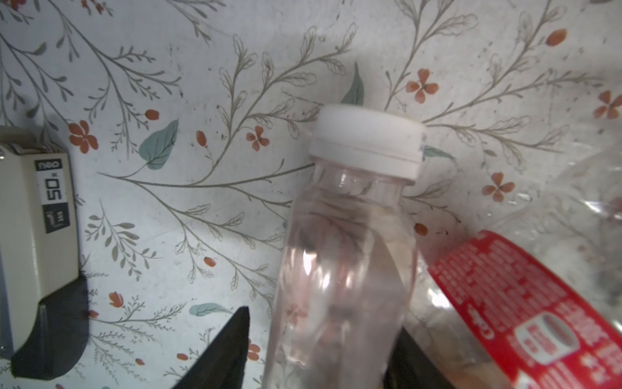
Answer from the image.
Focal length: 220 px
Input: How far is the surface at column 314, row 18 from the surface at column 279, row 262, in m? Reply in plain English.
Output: The distance is about 0.124m.
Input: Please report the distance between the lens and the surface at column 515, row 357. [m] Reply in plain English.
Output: Its depth is about 0.068m.
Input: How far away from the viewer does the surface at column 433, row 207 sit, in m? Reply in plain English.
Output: Around 0.118m.
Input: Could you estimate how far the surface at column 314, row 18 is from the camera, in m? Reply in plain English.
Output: The surface at column 314, row 18 sits about 0.106m away.
